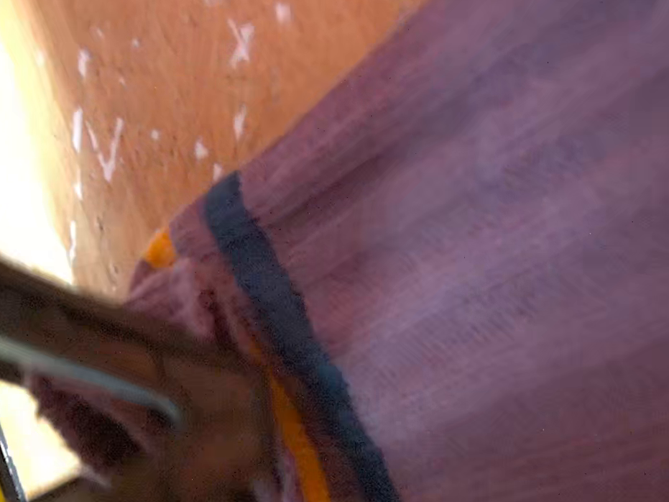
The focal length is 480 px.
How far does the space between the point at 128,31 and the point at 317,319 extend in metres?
0.078

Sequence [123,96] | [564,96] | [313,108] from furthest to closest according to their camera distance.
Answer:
[123,96]
[313,108]
[564,96]

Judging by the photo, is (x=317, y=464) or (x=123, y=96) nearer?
(x=317, y=464)

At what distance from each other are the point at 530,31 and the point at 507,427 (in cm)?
5.2

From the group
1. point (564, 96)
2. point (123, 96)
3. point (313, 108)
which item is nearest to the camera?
point (564, 96)

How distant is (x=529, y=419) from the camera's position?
7.4 cm

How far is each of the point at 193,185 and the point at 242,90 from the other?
23 mm

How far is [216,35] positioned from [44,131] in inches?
2.77

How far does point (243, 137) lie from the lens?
3.88 inches

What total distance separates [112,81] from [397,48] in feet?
0.246

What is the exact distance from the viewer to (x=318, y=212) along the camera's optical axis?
0.276 ft

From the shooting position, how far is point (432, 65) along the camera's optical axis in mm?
74

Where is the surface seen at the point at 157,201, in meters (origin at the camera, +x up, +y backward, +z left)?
(0.011, -0.114, 0.044)

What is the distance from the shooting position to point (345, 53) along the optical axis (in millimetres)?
86

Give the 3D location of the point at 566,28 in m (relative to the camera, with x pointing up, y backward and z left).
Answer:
(0.026, -0.067, -0.028)

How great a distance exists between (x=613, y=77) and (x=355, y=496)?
72mm

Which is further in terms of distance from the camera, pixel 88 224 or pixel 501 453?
pixel 88 224

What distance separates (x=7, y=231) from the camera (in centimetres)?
15.1

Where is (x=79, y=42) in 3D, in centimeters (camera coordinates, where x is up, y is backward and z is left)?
(5.1, -11.9, 6.6)

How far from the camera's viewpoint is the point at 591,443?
7.1 cm

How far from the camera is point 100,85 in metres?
0.118

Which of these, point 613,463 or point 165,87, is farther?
point 165,87

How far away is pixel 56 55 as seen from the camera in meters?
0.125
